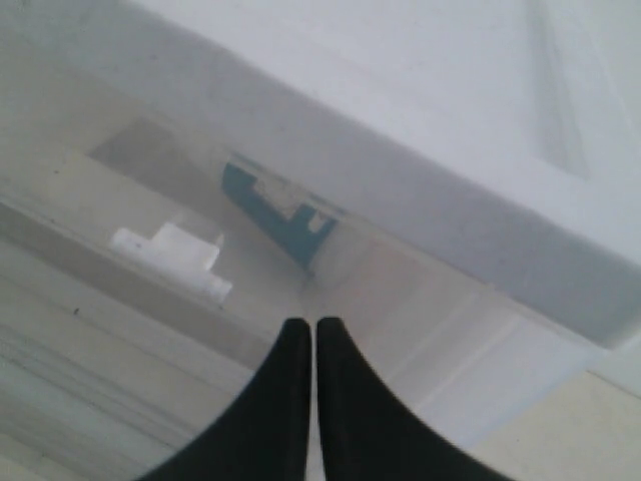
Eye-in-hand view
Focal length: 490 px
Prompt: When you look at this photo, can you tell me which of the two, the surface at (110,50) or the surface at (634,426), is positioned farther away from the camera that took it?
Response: the surface at (634,426)

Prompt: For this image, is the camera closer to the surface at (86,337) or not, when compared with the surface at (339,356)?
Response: no

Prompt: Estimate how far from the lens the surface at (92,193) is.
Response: approximately 0.145 m

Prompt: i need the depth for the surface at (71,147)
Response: approximately 0.150 m

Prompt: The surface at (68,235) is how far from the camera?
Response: approximately 0.139 m

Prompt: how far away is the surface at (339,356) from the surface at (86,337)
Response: approximately 0.111 m

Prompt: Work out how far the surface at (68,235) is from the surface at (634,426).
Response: approximately 0.441 m

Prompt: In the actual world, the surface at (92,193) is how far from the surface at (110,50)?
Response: approximately 0.071 m

